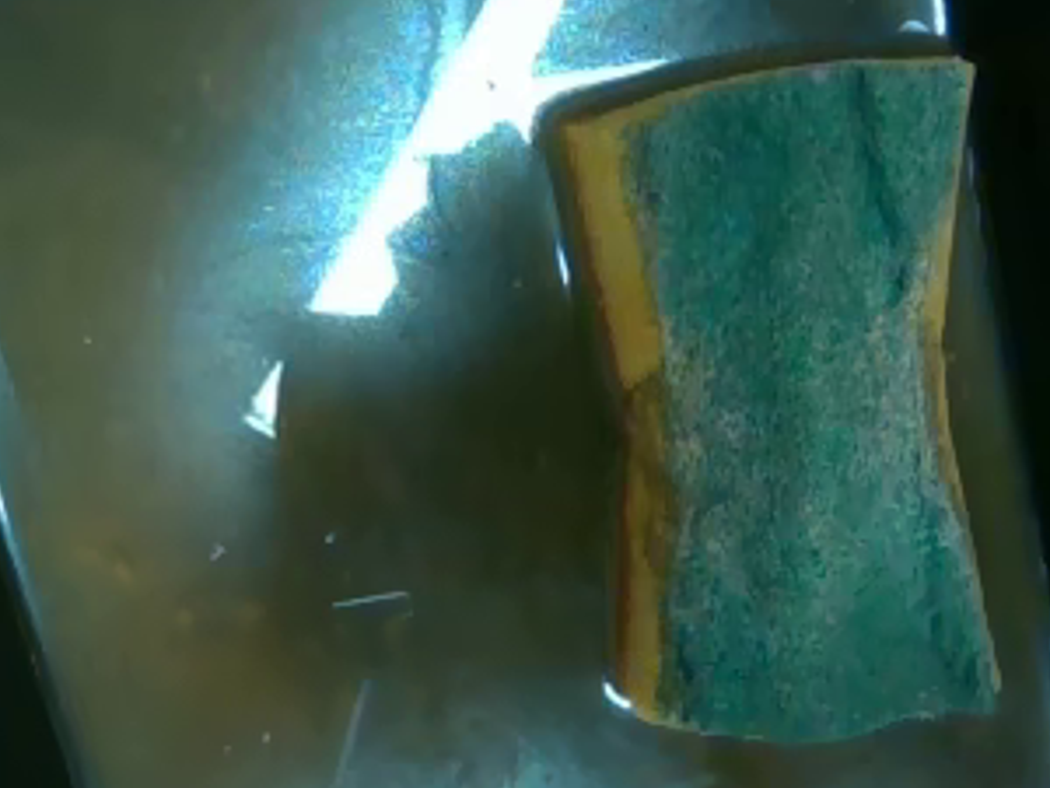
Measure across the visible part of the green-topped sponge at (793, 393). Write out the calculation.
Real size ≈ 9.3 cm
Endpoints: (757, 75), (832, 736)
Size in the image = √((832 − 757)² + (736 − 75)²) = 665 px
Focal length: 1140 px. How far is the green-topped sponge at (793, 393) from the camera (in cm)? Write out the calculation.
Depth = focal length × real size / size in the image = 1140 × 9.3 / 665 = 15.9 cm
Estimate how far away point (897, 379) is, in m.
0.16
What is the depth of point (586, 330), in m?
0.19
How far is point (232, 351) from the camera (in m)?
0.19
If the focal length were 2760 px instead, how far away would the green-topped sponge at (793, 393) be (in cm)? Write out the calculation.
Depth = focal length × real size / size in the image = 2760 × 9.3 / 665 = 38.6 cm
